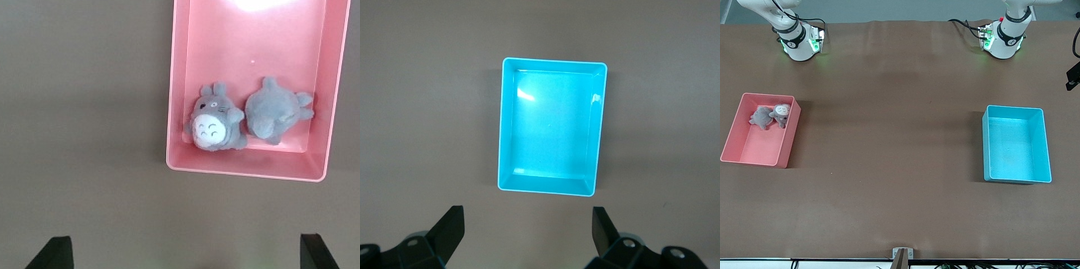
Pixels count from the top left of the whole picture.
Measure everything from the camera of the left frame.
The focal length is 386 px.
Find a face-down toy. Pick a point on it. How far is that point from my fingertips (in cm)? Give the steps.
Where the fingertips would meet: at (186, 241), depth ≈ 16.4 cm
Face-down toy: at (276, 110), depth ≈ 59.4 cm
Forward = object depth − fingertip depth = 59.4 − 16.4 = 43.0 cm
Right of the fingertips ≈ 11.0 cm
Down from the fingertips ≈ -4.6 cm
Distance = √(forward² + right² + down²) = √(43.0² + 11.0² + (-4.6)²) = 44.6 cm
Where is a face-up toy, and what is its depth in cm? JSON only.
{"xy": [214, 125], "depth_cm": 59.6}
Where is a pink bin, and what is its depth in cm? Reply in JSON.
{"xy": [180, 61], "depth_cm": 60.6}
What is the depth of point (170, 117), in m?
0.575
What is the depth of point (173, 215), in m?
0.716
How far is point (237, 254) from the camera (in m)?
0.724
